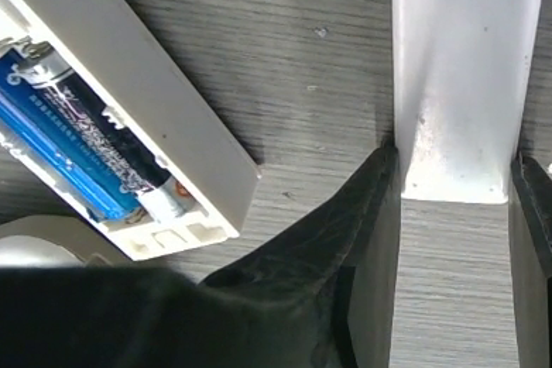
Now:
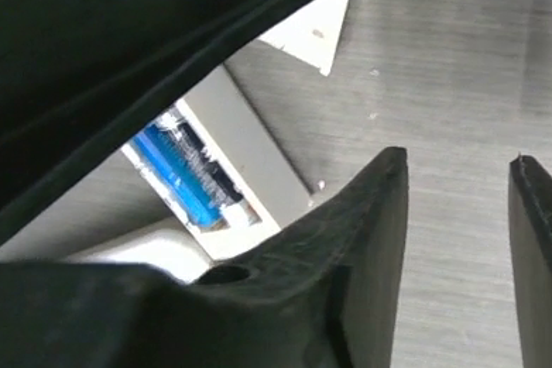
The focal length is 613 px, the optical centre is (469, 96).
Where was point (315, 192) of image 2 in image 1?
[227, 180]
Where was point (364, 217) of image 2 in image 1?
on the gripper
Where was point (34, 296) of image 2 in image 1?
on the gripper
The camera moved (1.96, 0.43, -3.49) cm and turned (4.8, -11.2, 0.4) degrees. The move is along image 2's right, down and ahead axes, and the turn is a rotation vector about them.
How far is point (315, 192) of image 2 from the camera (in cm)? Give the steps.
In image 1: (227, 180)
Lens distortion: small
Corrected for the turn = (227, 180) rotated by (-4.8, 11.2, -0.4) degrees = (355, 228)
Parallax in x = 355 - 315 = 40 px
Pixels from centre = 355 - 469 = -114 px
Depth = (focal length * move right - pixels from centre * move ahead) / parallax = (613 * 1.96 - (-114) * (-3.49)) / 40 = (1201.48 - 397.86) / 40 = 803.62 / 40 = 20.1 cm
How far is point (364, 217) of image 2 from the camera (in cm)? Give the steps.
In image 1: it moves with the camera, so can't triangulate
Depth by eye ≈ 9.8 cm
